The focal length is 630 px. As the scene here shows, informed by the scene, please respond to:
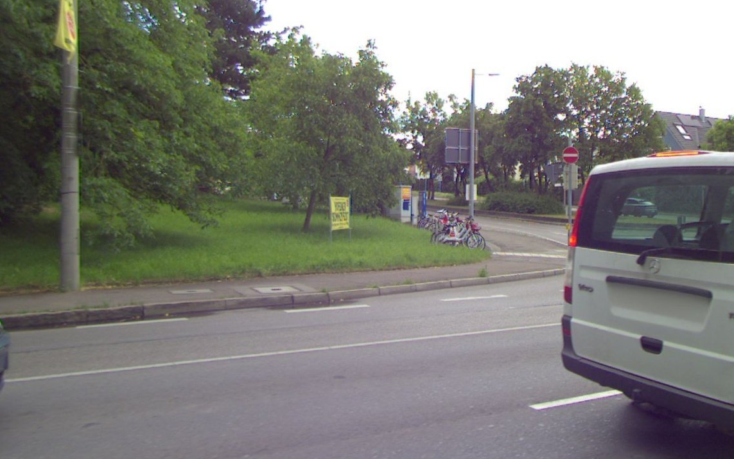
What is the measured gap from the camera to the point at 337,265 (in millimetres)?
15002

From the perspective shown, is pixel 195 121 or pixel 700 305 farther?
pixel 195 121

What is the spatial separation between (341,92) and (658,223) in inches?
824

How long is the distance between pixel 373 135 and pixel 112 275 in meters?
14.8

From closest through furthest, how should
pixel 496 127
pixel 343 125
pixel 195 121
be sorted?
1. pixel 195 121
2. pixel 343 125
3. pixel 496 127

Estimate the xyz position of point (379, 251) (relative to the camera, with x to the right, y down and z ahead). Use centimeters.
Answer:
(36, 53, 1646)

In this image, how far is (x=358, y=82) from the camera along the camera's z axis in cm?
2398

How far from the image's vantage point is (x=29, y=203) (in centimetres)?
2002

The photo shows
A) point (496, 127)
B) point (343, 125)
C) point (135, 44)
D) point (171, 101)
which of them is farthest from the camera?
point (496, 127)

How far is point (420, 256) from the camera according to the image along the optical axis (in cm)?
1682

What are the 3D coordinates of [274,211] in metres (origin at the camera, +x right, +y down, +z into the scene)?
(-4.44, -0.88, 31.38)

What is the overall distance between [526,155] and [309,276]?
40.0 metres

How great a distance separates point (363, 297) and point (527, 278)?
458 cm

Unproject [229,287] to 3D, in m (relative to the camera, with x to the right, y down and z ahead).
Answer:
(-2.44, 0.98, 11.66)

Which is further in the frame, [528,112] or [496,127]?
[496,127]

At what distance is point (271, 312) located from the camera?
982cm

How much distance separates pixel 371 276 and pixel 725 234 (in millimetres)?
9889

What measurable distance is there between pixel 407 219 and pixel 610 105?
86.2 ft

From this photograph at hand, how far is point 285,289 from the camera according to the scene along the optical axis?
11516mm

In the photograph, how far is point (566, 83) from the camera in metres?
53.7

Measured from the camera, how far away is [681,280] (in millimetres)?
3519

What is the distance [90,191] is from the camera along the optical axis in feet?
42.2

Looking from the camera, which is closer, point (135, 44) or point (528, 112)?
point (135, 44)
